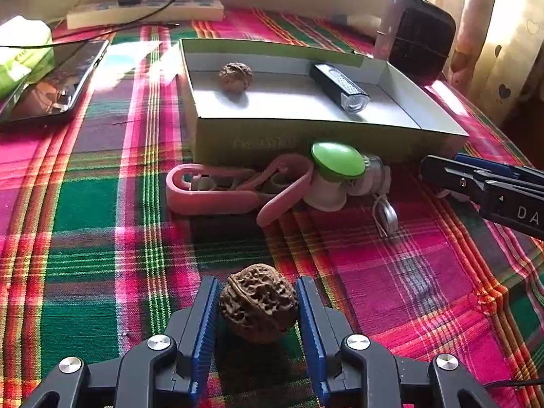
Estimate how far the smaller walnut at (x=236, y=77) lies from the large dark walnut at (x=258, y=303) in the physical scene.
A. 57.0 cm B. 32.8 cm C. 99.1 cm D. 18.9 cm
D. 18.9 cm
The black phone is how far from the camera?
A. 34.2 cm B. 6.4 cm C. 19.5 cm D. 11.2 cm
C. 19.5 cm
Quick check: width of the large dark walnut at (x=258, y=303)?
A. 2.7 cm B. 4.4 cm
A. 2.7 cm
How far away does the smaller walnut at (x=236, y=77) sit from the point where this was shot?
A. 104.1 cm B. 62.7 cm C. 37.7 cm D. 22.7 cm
D. 22.7 cm
